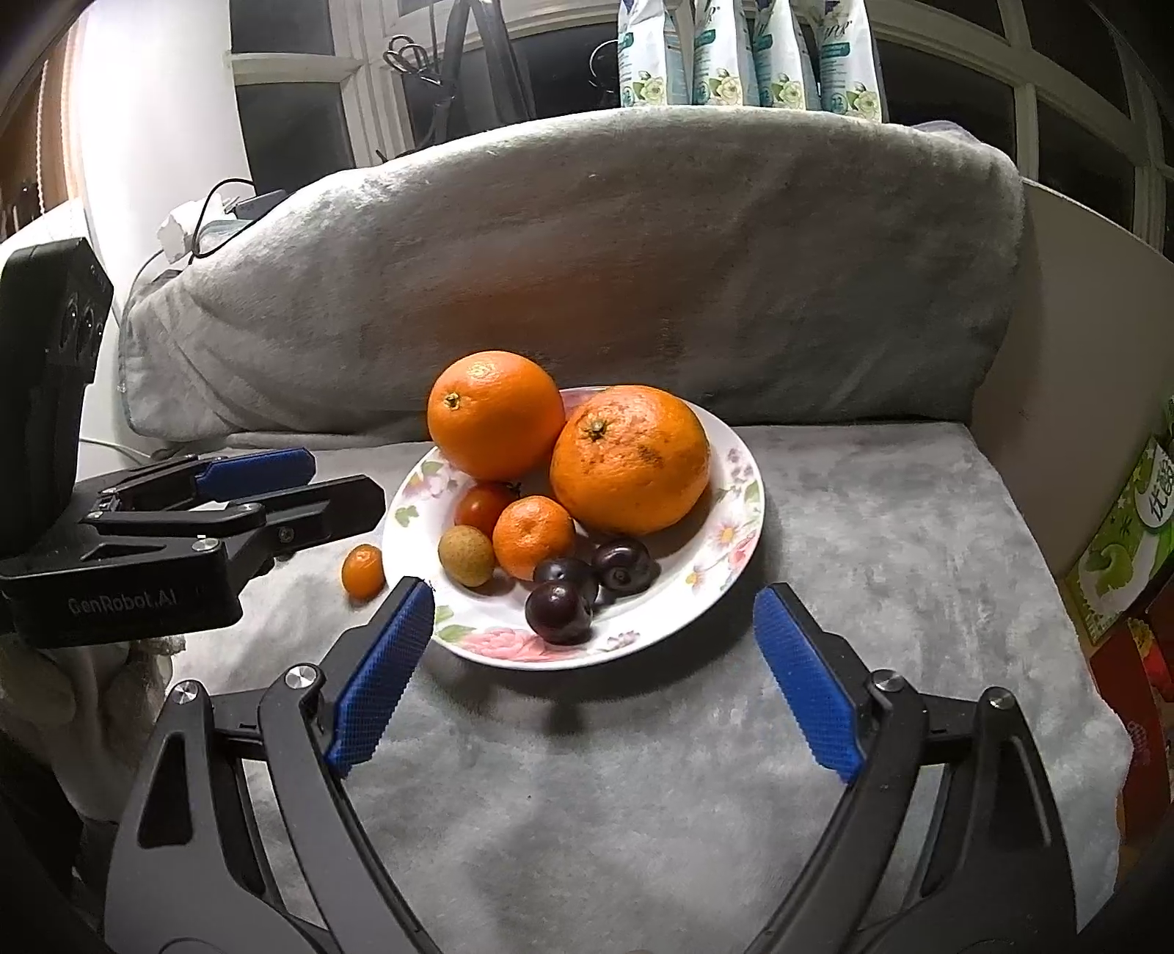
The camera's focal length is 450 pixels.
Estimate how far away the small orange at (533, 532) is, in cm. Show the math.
Physical span ≈ 3.6 cm
Opposite edges: (497, 557), (566, 511)
Span in pixels = √((566 − 497)² + (557 − 511)²) = 83 px
Depth = focal length × physical span / span in pixels = 450 × 3.6 / 83 = 19.5 cm
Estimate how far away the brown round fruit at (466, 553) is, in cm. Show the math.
Physical span ≈ 2.8 cm
Opposite edges: (457, 526), (477, 587)
Span in pixels = √((477 − 457)² + (587 − 526)²) = 64 px
Depth = focal length × physical span / span in pixels = 450 × 2.8 / 64 = 19.7 cm
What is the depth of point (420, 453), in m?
0.301
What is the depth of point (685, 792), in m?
0.120
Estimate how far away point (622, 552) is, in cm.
18.3
